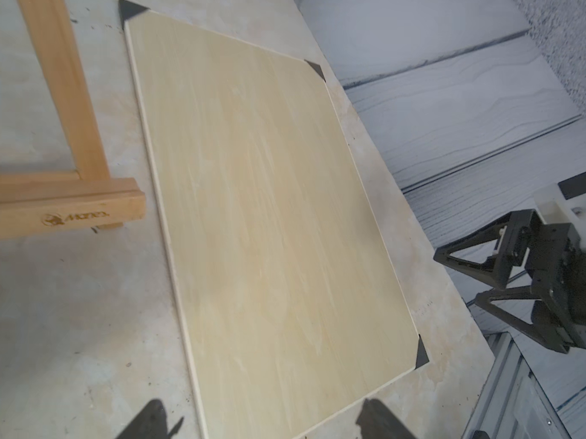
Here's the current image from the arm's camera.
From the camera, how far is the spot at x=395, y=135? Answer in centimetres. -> 58.1
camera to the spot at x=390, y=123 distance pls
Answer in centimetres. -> 58.0
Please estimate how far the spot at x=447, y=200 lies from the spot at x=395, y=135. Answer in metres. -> 0.147
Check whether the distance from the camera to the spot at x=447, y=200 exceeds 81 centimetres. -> No
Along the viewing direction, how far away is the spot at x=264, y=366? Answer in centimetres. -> 24.6
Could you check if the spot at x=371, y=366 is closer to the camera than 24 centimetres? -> No
